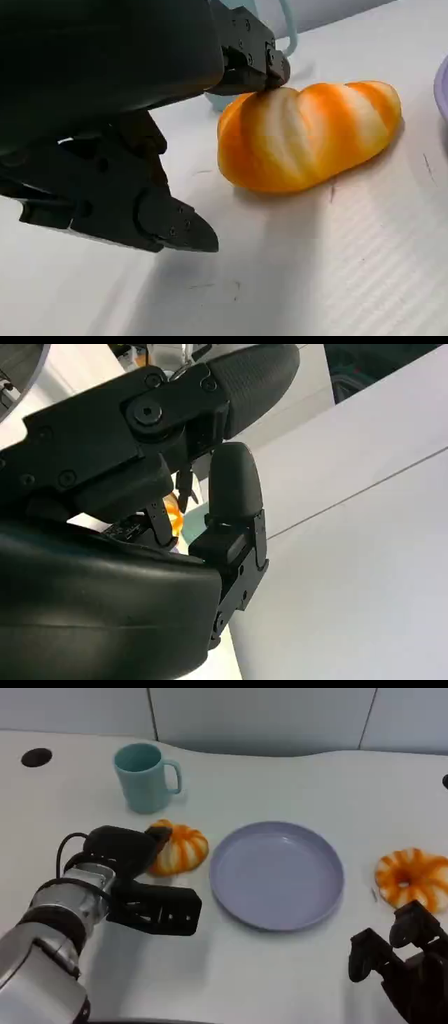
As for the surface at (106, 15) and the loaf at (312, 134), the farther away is the loaf at (312, 134).
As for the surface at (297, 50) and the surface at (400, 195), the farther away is the surface at (297, 50).
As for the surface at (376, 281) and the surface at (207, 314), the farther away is the surface at (207, 314).
